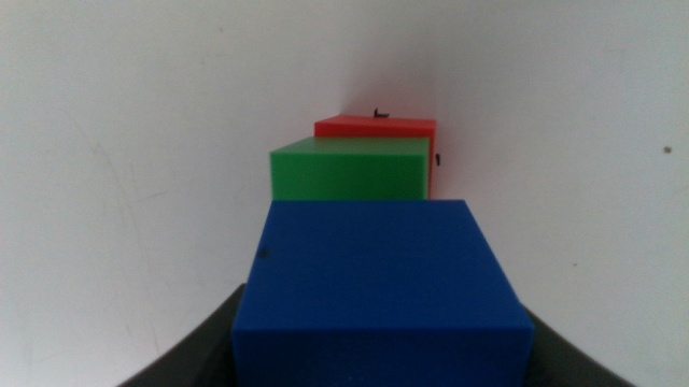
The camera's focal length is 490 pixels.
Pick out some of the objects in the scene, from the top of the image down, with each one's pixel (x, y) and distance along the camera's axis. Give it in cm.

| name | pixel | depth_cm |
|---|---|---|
| red block | [388, 131] | 21.2 |
| green block | [310, 168] | 15.1 |

